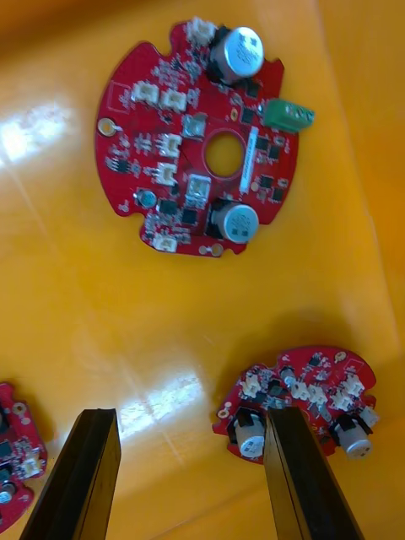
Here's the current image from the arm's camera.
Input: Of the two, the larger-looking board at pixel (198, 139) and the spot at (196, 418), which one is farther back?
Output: The spot at (196, 418).
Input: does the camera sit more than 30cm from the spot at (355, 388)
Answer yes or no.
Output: No.
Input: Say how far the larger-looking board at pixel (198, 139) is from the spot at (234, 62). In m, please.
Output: 0.031m.
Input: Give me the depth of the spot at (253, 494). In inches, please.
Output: 8.1in.
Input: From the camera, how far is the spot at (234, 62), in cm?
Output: 11.7cm.
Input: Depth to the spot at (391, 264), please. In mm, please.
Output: 175mm.
